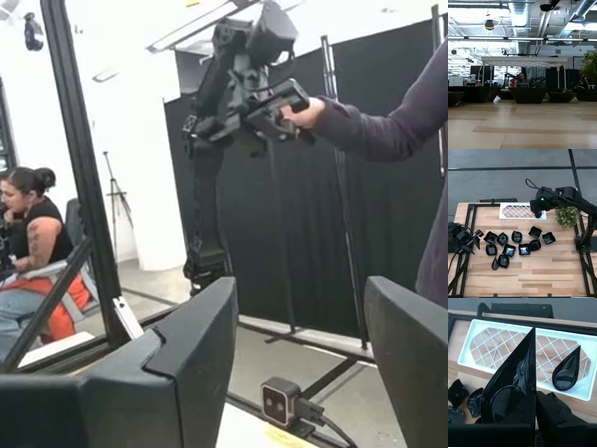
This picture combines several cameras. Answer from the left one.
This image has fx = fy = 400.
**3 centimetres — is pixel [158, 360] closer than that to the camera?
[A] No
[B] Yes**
A

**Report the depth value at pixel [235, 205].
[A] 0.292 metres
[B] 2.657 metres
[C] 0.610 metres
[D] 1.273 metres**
B

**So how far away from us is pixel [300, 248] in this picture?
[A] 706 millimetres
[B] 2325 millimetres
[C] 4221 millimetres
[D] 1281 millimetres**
B

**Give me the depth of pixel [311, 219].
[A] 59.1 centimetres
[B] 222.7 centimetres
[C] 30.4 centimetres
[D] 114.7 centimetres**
B

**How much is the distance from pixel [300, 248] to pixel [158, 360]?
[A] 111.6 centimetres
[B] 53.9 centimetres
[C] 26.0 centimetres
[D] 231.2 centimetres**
D

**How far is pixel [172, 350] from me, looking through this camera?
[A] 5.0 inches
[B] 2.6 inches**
B

